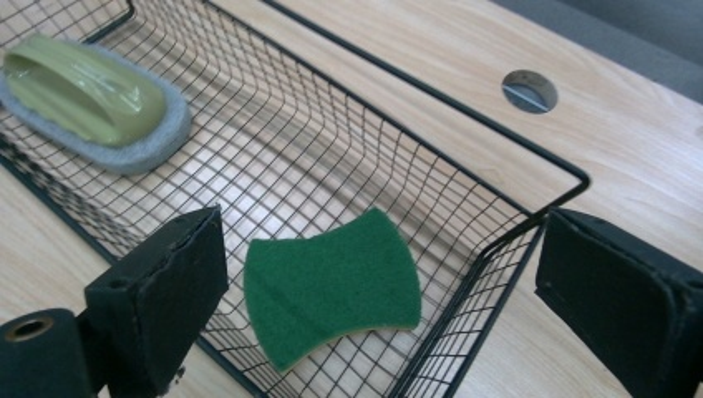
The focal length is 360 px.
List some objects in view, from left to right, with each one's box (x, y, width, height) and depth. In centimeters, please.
black wire basket: [0, 0, 587, 396]; 27.9 cm
green handled scrub brush: [0, 33, 191, 141]; 24.1 cm
green sponge: [244, 209, 177, 162]; 21.2 cm

